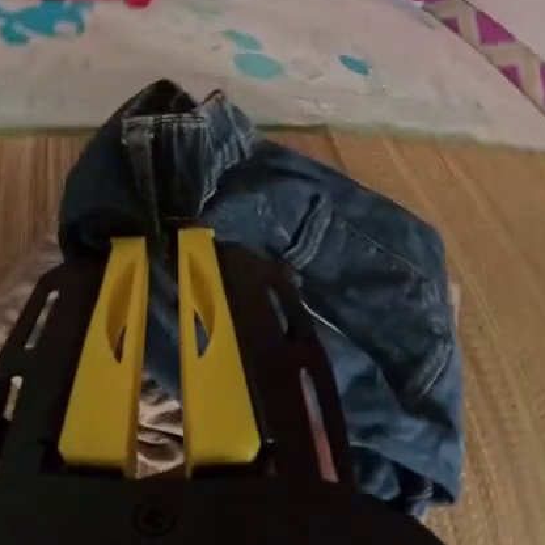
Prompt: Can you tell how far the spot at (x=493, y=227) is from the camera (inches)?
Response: Estimated at 33.3 in.

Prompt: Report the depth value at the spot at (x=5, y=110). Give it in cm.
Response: The depth is 52.9 cm.

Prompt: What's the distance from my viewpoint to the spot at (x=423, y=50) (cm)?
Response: 141.5 cm.

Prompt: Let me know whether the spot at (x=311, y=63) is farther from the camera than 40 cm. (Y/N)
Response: Y.

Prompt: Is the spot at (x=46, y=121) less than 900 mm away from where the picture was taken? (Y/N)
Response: Y.

